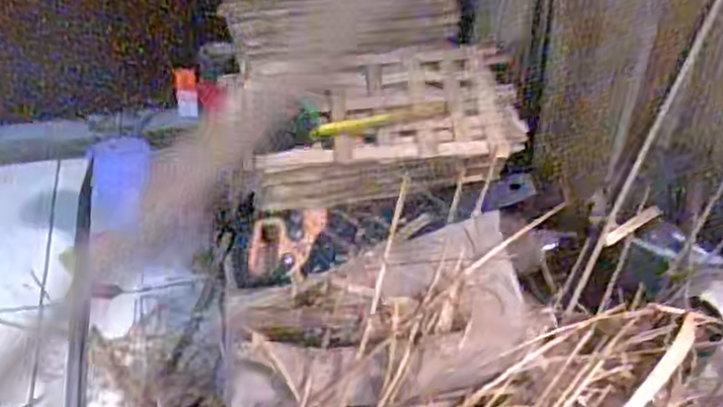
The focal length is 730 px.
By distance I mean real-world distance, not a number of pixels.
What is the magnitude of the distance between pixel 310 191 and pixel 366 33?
30.3 centimetres

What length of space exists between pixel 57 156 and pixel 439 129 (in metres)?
0.703

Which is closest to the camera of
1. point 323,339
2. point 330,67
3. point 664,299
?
point 323,339

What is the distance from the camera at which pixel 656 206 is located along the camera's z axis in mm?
1086

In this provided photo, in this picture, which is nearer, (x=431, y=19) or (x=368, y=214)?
(x=368, y=214)

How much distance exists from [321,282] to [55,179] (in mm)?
596

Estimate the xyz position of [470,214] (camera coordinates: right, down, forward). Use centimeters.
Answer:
(15.0, 1.5, 100.5)

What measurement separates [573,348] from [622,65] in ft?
1.428

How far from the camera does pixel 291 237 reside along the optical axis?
104.2 cm

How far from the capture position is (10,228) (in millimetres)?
1278

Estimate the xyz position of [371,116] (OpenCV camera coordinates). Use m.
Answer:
(0.014, -0.125, 1.056)

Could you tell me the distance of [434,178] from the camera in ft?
3.334

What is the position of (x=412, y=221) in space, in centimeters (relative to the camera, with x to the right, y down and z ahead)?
(7.0, 2.4, 100.2)

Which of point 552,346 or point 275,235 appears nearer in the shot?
point 552,346

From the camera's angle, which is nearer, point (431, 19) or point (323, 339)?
point (323, 339)

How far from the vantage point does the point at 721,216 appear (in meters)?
1.040

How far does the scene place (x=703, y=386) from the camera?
2.950 ft

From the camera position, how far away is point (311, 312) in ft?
3.043

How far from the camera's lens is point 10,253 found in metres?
1.247

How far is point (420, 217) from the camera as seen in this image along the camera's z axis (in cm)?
100.3

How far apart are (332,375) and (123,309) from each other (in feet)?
1.366

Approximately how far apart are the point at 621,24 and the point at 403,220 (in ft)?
1.445

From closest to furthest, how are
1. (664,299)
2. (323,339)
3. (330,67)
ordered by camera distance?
(323,339) < (664,299) < (330,67)
